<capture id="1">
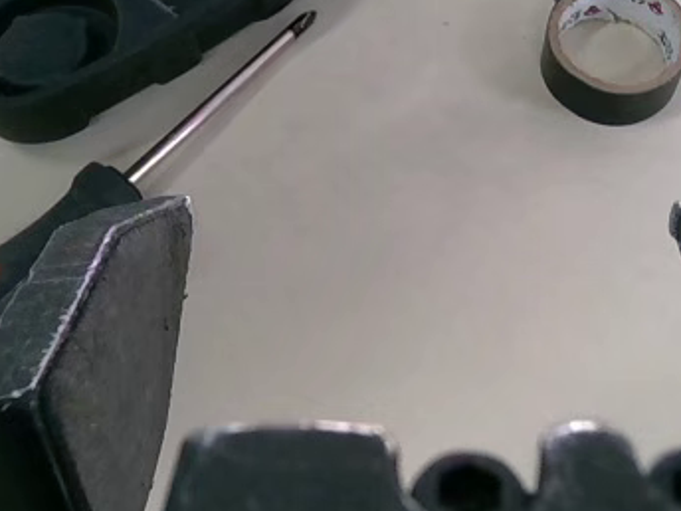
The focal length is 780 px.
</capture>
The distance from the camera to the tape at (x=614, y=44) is 10.1 in.
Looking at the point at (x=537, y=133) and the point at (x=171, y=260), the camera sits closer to the point at (x=171, y=260).
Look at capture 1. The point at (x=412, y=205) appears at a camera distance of 9.7 in.
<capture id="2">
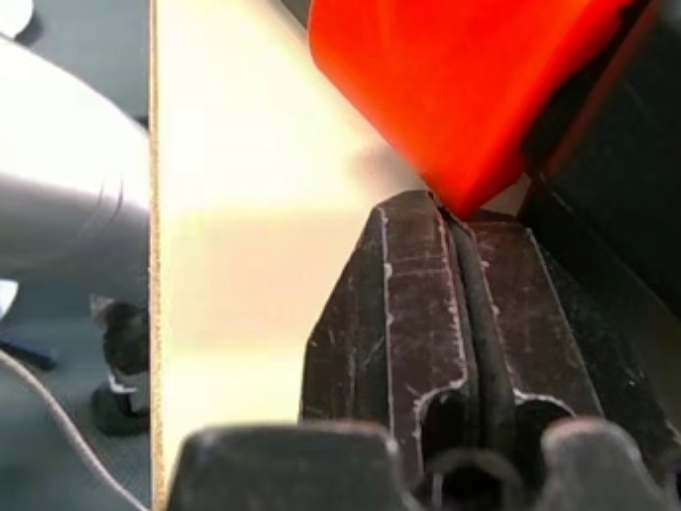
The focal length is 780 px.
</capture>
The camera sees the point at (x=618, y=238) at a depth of 2.8 in.
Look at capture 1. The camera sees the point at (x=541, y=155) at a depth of 9.8 in.
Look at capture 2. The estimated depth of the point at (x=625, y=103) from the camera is 2.6 in.
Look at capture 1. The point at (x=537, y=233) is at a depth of 9.4 in.
